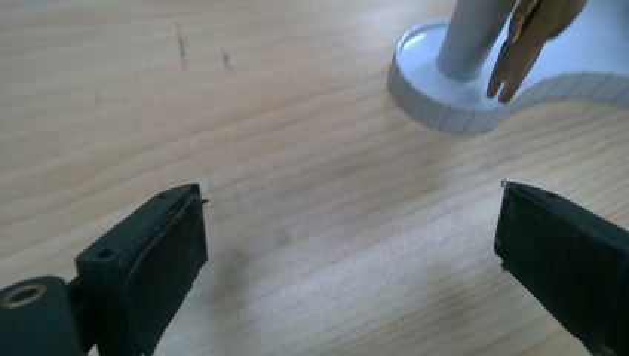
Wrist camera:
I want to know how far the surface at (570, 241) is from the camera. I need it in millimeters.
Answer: 68
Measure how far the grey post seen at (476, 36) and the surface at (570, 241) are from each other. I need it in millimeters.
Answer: 88
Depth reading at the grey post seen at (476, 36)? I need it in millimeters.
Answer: 123
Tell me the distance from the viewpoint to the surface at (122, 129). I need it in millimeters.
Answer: 140
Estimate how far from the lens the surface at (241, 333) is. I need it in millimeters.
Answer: 101
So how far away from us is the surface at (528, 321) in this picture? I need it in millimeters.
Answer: 103
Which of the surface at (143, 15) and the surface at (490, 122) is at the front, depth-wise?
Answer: surface at (490, 122)
